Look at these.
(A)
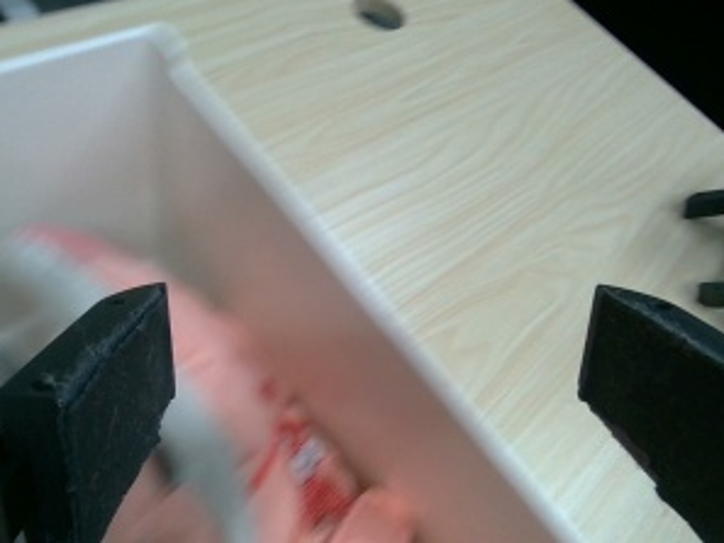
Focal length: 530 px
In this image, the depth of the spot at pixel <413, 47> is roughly 46.9cm.
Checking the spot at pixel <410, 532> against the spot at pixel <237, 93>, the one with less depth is the spot at pixel <410, 532>.
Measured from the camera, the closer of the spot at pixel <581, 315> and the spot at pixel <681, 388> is the spot at pixel <681, 388>.
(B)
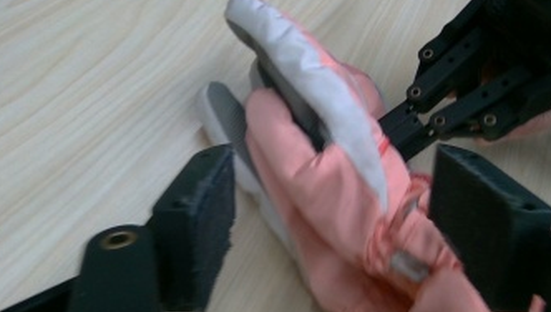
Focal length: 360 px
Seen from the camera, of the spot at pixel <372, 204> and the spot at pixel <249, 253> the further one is the spot at pixel <249, 253>.
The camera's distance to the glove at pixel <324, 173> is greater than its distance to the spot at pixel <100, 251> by 9.2cm.
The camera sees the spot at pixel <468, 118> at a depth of 16.6cm.
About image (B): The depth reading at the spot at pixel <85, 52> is 23.0cm.
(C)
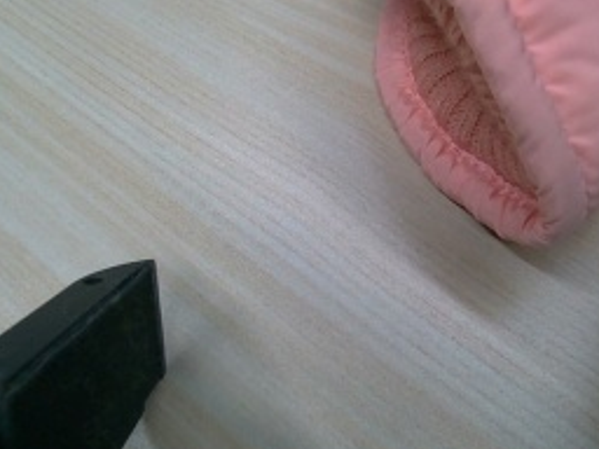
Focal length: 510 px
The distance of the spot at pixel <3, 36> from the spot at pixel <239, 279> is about 10.2cm.
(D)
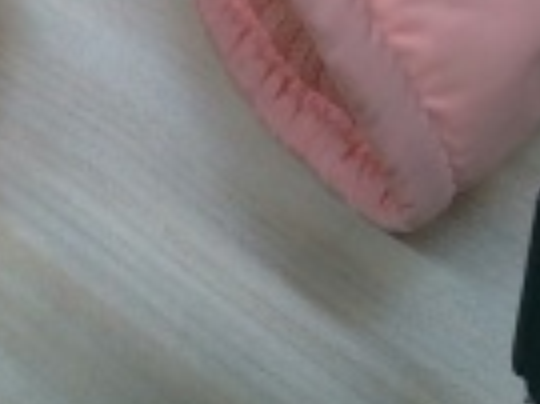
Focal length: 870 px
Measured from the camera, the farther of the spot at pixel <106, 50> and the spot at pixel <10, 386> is the spot at pixel <106, 50>.
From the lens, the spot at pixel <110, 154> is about 14.4cm away.
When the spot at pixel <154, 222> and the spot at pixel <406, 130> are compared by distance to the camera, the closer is the spot at pixel <406, 130>.
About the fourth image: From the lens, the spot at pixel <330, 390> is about 13.1cm away.
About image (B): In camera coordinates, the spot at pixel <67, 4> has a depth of 24.5cm.
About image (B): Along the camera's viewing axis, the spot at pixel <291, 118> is 17.3cm out.
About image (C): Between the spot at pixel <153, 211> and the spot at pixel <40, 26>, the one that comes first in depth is the spot at pixel <153, 211>.
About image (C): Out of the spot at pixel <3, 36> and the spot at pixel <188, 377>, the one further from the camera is the spot at pixel <3, 36>.
